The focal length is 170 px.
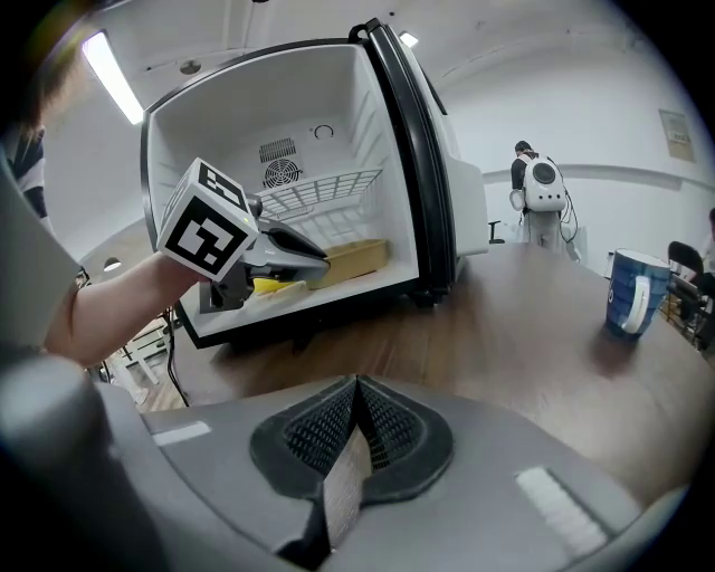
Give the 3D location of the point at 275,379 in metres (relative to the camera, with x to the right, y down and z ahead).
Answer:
(-0.098, 0.111, 0.176)

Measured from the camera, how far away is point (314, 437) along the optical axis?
0.062 meters

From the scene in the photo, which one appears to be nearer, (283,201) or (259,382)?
(259,382)

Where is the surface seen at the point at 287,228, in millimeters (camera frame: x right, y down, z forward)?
(-98, -82, 221)

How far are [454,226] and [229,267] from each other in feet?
0.856

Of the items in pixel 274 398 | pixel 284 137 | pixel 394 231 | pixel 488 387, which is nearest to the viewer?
pixel 274 398

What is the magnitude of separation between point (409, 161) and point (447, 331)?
0.232 m

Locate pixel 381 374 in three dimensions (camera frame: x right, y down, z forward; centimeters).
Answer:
(2.4, 8.9, 15.7)

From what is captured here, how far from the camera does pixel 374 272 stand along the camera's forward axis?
11.31 inches

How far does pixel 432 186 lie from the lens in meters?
0.184

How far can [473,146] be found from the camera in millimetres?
1950

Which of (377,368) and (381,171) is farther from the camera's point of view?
(381,171)

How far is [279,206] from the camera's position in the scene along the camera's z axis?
0.308m

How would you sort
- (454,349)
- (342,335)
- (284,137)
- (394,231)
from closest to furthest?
(454,349) < (342,335) < (394,231) < (284,137)

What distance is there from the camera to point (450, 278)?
0.719 feet

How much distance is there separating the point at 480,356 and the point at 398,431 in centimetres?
13.1

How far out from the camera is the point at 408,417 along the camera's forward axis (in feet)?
0.201

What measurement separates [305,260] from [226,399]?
20.2 cm

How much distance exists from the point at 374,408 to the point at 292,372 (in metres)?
0.141

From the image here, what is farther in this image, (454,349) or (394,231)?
(394,231)

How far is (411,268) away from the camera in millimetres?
256

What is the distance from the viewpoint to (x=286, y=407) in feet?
0.212

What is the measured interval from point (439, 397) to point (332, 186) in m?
0.320
